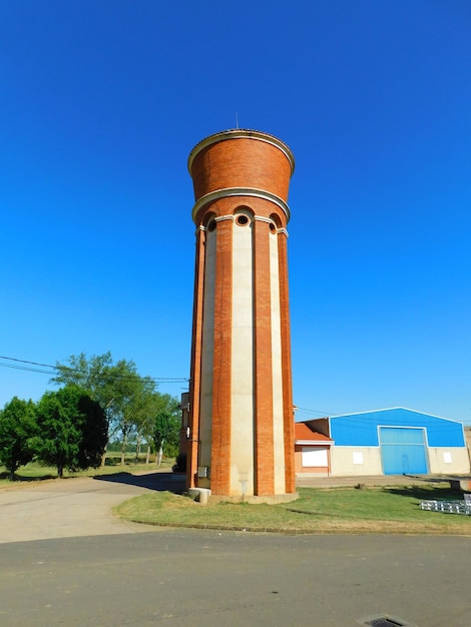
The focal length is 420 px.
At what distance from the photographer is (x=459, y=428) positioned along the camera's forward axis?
44656mm

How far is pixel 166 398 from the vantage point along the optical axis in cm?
7744

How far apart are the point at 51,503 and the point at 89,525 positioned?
20.0 feet

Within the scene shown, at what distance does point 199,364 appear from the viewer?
64.4 ft

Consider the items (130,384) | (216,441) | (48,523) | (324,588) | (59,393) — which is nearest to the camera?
(324,588)

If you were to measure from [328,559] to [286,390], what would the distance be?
11428 millimetres

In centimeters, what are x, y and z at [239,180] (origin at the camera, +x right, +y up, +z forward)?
(17, 661, 2078)

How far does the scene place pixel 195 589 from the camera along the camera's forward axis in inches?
234

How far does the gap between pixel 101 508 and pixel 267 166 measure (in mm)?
17181

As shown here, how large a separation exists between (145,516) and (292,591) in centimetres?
865

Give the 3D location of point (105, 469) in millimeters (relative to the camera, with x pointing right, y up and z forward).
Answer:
(-14372, -17258, 46250)

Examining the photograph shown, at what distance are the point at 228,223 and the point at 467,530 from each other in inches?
602

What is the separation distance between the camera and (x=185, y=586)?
20.0 ft

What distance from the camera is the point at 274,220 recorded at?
21.6m

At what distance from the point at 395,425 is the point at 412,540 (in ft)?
114

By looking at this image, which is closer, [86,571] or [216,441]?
[86,571]

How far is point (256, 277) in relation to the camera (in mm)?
19641

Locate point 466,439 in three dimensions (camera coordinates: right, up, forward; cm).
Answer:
(2498, -1360, 4516)

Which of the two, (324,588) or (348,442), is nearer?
(324,588)

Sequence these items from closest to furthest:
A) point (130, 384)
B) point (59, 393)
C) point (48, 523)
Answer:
point (48, 523) → point (59, 393) → point (130, 384)

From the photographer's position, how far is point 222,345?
18.8 meters

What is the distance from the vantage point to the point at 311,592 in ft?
19.2

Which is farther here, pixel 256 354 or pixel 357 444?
pixel 357 444
